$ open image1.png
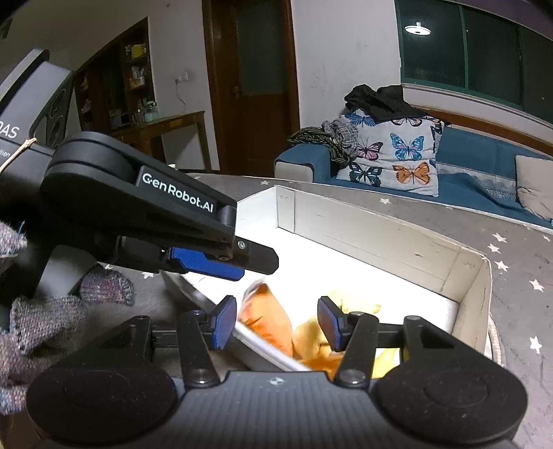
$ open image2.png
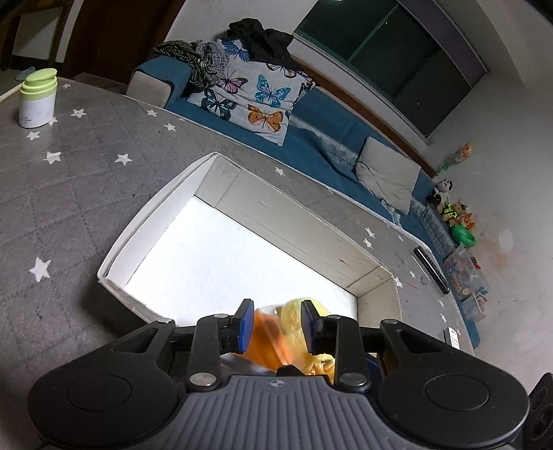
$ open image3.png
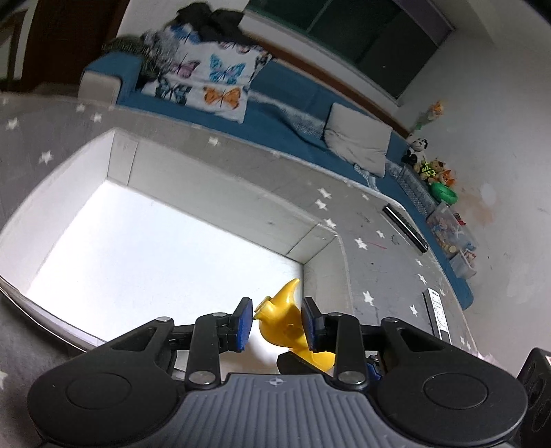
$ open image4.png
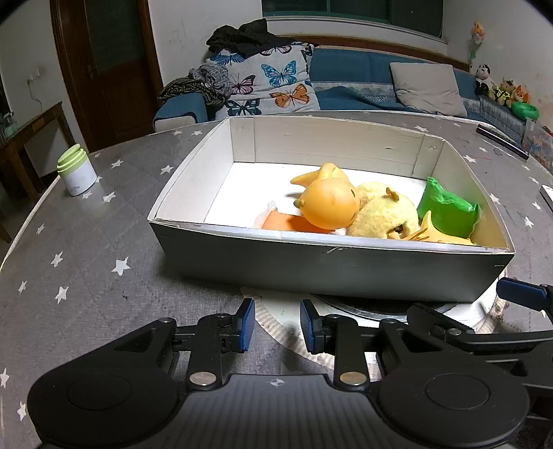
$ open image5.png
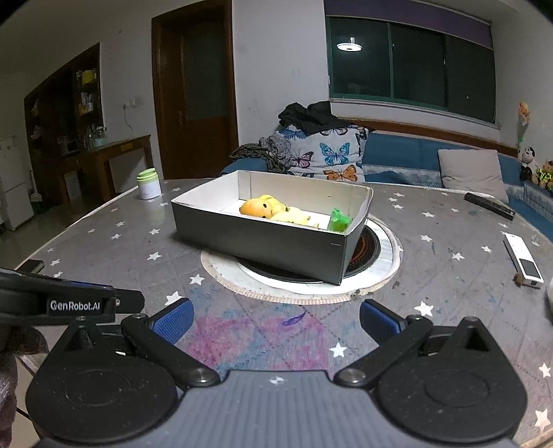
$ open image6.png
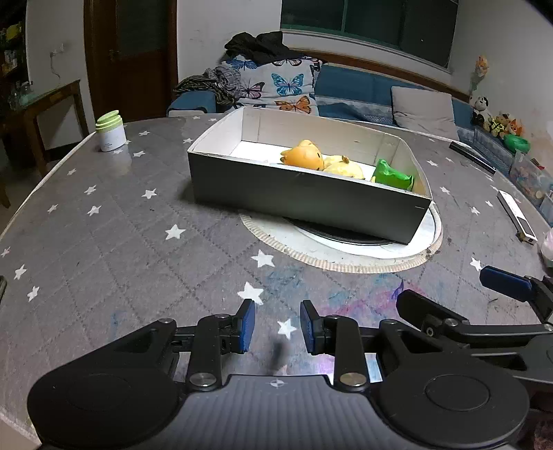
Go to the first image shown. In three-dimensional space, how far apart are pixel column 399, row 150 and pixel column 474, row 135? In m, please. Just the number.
0.63
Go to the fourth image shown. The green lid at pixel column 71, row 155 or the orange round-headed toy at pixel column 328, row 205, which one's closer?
orange round-headed toy
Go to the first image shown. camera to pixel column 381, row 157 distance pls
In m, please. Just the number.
1.34
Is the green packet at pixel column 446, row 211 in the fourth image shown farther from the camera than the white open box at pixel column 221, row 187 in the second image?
Nope
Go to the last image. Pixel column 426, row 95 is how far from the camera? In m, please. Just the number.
1.55
